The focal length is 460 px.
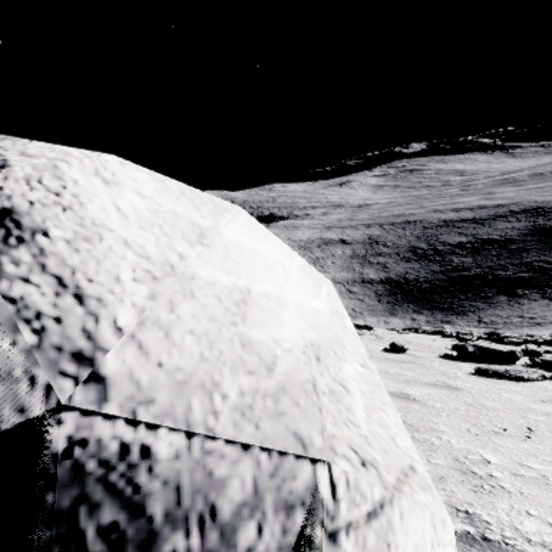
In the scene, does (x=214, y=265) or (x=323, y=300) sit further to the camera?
(x=323, y=300)

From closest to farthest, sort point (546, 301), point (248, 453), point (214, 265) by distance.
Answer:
point (248, 453)
point (214, 265)
point (546, 301)

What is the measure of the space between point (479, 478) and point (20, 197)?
11.6ft

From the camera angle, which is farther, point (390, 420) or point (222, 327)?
point (390, 420)

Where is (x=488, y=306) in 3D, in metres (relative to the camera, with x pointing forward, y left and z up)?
(60.62, -27.59, -3.60)

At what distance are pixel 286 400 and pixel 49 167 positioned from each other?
133 cm

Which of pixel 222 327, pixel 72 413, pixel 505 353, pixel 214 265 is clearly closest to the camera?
pixel 72 413

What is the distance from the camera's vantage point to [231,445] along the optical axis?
53.3 inches

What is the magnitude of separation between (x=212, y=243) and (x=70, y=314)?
0.72 m

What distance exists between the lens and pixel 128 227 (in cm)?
182

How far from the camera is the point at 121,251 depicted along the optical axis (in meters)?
1.70

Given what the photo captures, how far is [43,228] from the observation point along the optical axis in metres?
1.59

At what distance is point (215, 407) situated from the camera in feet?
4.61

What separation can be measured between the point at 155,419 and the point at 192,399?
13 cm

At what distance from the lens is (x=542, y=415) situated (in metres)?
5.47

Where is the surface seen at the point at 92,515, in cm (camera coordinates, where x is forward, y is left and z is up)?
(116, 43, -56)

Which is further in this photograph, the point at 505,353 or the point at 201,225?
the point at 505,353

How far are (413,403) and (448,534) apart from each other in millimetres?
4045

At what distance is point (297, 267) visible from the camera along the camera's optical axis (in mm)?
2267

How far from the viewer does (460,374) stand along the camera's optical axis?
7.76 meters

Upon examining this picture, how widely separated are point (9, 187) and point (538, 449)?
15.1 feet

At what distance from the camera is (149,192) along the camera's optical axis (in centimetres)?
207

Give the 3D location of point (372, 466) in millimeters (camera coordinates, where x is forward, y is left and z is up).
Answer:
(1638, -324, -631)
